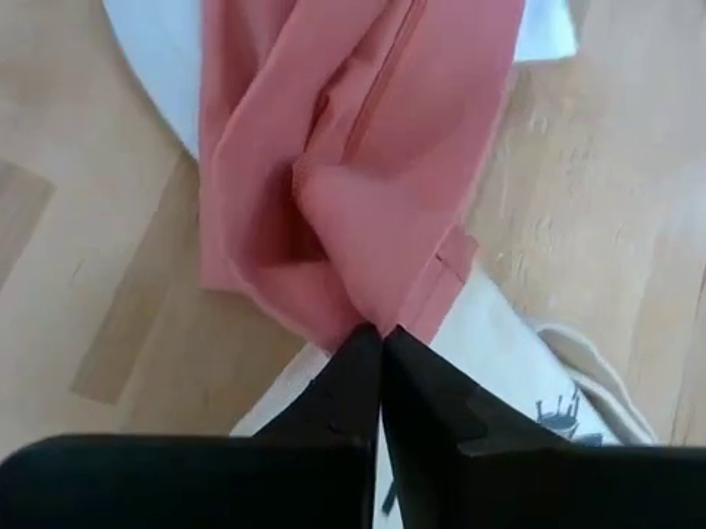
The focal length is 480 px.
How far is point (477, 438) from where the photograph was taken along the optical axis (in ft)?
0.195

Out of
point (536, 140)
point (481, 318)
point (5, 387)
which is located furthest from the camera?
point (536, 140)

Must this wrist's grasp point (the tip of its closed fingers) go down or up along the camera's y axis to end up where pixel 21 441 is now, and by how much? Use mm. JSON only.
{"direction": "down", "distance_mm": 31}

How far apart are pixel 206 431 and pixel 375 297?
8.6cm

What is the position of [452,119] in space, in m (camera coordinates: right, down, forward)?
(0.035, -0.051, 0.171)

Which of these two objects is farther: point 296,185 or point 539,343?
point 539,343

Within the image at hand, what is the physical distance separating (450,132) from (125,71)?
11.2cm

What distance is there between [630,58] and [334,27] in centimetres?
20.3

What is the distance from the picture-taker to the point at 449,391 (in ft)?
0.240

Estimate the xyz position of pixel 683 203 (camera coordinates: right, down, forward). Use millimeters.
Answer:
(186, -34, 277)

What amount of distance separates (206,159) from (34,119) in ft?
0.179

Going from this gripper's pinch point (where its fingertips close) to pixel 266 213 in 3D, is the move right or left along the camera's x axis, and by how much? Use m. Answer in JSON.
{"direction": "left", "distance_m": 0.030}

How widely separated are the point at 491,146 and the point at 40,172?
0.178m

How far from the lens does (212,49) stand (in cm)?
15.1

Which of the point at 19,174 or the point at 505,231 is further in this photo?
the point at 505,231

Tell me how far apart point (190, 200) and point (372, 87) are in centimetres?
7.2

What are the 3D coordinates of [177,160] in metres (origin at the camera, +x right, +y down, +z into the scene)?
(-0.059, -0.035, 0.158)

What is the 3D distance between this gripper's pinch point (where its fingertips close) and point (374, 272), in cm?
1.8

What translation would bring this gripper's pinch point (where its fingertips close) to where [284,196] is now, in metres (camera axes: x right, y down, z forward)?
(-0.025, -0.041, 0.035)

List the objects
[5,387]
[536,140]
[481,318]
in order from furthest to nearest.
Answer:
1. [536,140]
2. [481,318]
3. [5,387]

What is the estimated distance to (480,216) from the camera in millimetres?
212

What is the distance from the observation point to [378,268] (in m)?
0.112

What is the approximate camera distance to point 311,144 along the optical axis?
0.151 m

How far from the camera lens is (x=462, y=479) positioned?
0.052 m

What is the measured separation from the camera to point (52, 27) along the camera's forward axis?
14.5cm

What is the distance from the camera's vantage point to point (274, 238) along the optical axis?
0.139 meters
